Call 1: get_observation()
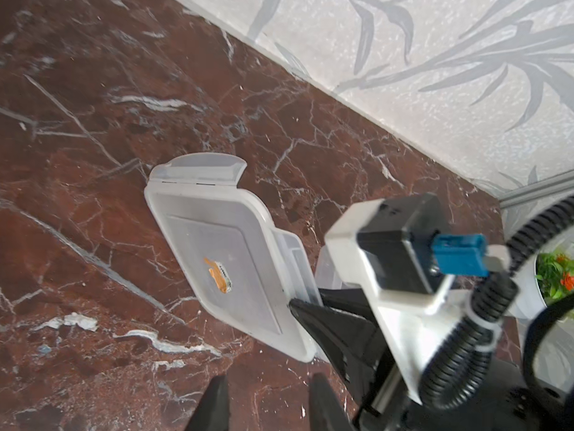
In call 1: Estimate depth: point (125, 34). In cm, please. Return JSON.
{"answer_cm": 44}
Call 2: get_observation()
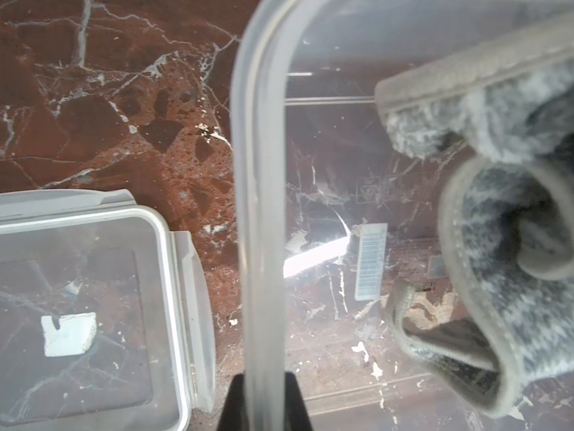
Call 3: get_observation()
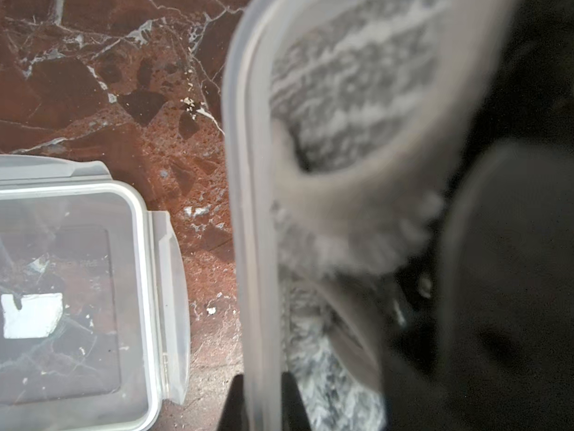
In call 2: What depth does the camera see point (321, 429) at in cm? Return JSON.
{"answer_cm": 27}
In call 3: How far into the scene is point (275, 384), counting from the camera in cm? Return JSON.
{"answer_cm": 7}
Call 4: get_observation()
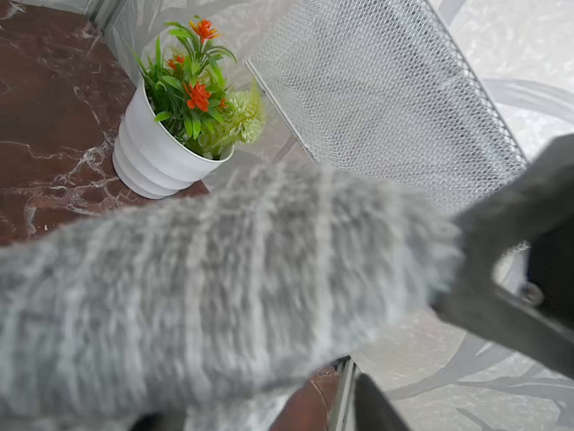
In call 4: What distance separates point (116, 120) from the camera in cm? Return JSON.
{"answer_cm": 44}
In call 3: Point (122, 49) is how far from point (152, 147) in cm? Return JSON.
{"answer_cm": 7}
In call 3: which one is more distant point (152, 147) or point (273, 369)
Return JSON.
{"answer": "point (152, 147)"}
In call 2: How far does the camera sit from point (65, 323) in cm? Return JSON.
{"answer_cm": 23}
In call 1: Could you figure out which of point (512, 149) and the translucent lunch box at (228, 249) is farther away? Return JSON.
{"answer": "point (512, 149)"}
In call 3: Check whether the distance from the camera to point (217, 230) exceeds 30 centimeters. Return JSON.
{"answer": false}
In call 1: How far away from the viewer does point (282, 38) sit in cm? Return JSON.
{"answer_cm": 58}
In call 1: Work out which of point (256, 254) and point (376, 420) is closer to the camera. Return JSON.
{"answer": "point (376, 420)"}
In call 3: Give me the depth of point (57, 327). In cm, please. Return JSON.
{"answer_cm": 22}
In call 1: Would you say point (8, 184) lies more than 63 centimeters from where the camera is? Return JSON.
{"answer": false}
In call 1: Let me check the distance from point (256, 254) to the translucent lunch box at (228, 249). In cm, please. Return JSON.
{"answer_cm": 3}
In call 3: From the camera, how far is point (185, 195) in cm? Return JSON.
{"answer_cm": 23}
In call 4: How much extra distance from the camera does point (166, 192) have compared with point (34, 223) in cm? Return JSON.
{"answer_cm": 11}
